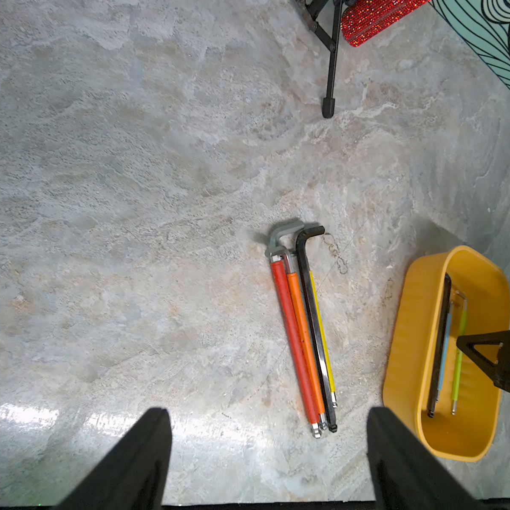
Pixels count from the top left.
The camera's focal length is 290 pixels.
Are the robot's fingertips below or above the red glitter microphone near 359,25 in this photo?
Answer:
Below
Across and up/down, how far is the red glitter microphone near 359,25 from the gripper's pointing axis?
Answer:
Right by 0.10 m, up by 0.16 m
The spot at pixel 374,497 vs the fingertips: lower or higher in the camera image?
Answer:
Lower
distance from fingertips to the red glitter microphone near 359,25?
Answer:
Around 0.38 m
